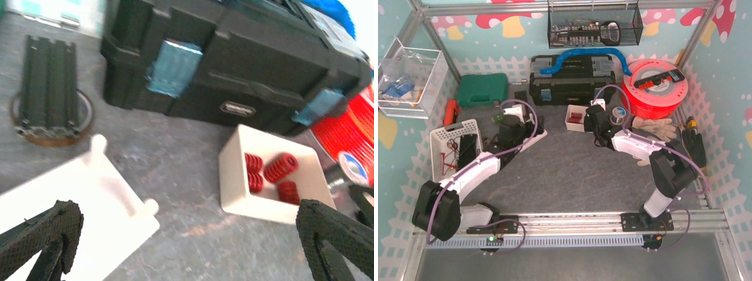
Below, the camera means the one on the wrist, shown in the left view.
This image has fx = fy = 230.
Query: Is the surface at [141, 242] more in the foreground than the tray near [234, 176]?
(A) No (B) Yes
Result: B
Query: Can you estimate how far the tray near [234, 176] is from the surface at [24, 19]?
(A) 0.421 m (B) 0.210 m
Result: A
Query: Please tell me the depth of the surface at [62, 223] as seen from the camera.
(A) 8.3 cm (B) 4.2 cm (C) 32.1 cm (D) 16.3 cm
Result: A
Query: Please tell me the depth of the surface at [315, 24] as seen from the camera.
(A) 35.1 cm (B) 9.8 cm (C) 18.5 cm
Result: A
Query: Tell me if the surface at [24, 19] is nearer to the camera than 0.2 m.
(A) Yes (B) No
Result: B
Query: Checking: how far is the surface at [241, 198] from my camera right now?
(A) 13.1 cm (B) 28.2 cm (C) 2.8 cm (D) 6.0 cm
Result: B
